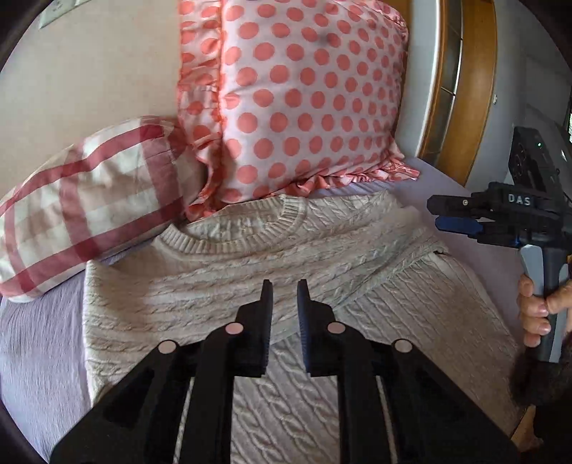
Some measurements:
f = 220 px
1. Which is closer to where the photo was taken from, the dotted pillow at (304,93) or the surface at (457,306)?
The surface at (457,306).
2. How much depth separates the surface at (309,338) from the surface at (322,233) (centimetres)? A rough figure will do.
21 cm.
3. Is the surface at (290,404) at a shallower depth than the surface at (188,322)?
Yes.
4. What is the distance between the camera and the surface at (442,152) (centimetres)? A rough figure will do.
135 cm.
